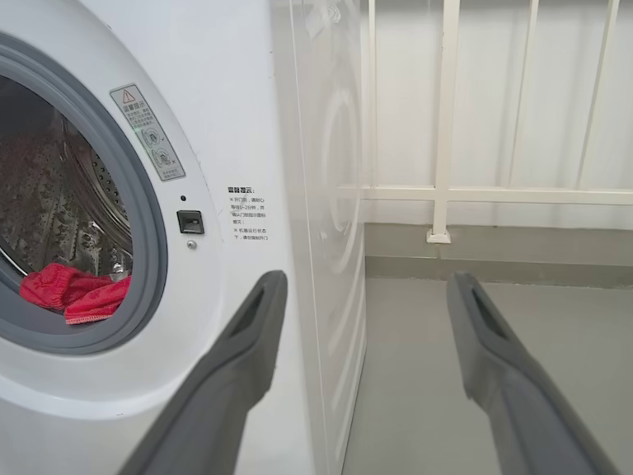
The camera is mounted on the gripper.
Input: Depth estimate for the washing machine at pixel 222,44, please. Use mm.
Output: It's about 276 millimetres away.
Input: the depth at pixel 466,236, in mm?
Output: Estimated at 1226 millimetres.
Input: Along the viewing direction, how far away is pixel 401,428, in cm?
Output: Roughly 67.7 centimetres.
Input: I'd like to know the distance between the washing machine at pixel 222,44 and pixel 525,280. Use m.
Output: I get 1.060 metres.
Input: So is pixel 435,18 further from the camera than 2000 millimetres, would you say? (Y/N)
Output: N.
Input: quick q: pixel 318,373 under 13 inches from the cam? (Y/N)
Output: N.
